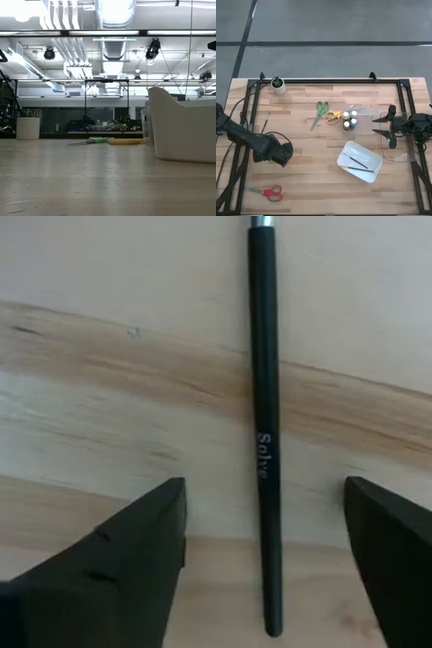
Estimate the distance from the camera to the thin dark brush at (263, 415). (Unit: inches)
4.2
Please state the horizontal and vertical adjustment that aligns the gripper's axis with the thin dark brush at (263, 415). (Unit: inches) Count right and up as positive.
[-0.1, 0.8]
